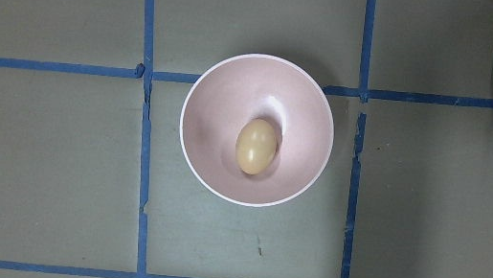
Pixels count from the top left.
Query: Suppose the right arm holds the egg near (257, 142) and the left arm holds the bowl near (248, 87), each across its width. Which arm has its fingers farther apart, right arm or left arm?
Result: left arm
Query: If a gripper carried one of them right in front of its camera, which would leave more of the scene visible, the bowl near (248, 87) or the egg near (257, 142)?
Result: the egg
